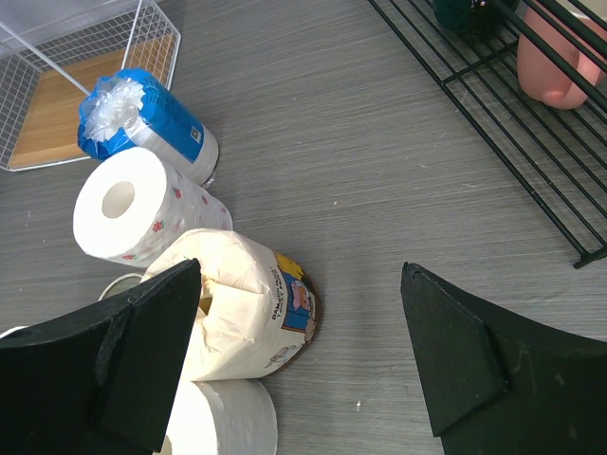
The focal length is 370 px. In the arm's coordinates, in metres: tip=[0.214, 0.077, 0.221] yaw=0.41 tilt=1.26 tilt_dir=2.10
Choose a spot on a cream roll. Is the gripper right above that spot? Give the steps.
Cream roll: at (242, 314)
Where the gripper would land: (385, 325)
Gap right in the picture ≈ -0.079 m
Gap up in the picture ≈ -0.001 m
Picture right, in the arm's axes = (cos(yaw), sin(yaw)) = (cos(0.41), sin(0.41)) = (0.917, 0.399)
Picture up, in the arm's axes = (-sin(yaw), cos(yaw)) = (-0.399, 0.917)
Move = gap right * picture right + gap up * picture up = -0.079 * (0.917, 0.399) + (-0.001) * (-0.399, 0.917) = (-0.072, -0.032) m
New position = tip + move = (0.214, 0.077) + (-0.072, -0.032) = (0.142, 0.045) m
Distance to move = sqrt((-0.072)^2 + (-0.032)^2) = 0.079 m
Lined up (within 0.02 m)? 0.079 >= 0.02, so no
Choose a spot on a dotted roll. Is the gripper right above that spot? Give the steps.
Dotted roll: at (143, 209)
Where the gripper would land: (385, 325)
Gap right in the picture ≈ -0.182 m
Gap up in the picture ≈ 0.092 m
Picture right, in the arm's axes = (cos(yaw), sin(yaw)) = (cos(0.41), sin(0.41)) = (0.917, 0.399)
Picture up, in the arm's axes = (-sin(yaw), cos(yaw)) = (-0.399, 0.917)
Move = gap right * picture right + gap up * picture up = -0.182 * (0.917, 0.399) + 0.092 * (-0.399, 0.917) = (-0.204, 0.012) m
New position = tip + move = (0.214, 0.077) + (-0.204, 0.012) = (0.010, 0.089) m
Distance to move = sqrt((-0.204)^2 + 0.012^2) = 0.204 m
Lined up (within 0.02 m)? 0.204 >= 0.02, so no
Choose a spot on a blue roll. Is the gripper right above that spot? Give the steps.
Blue roll: at (147, 118)
Where the gripper would land: (385, 325)
Gap right in the picture ≈ -0.199 m
Gap up in the picture ≈ 0.194 m
Picture right, in the arm's axes = (cos(yaw), sin(yaw)) = (cos(0.41), sin(0.41)) = (0.917, 0.399)
Picture up, in the arm's axes = (-sin(yaw), cos(yaw)) = (-0.399, 0.917)
Move = gap right * picture right + gap up * picture up = -0.199 * (0.917, 0.399) + 0.194 * (-0.399, 0.917) = (-0.260, 0.098) m
New position = tip + move = (0.214, 0.077) + (-0.260, 0.098) = (-0.046, 0.175) m
Distance to move = sqrt((-0.260)^2 + 0.098^2) = 0.278 m
Lined up (within 0.02 m)? 0.278 >= 0.02, so no
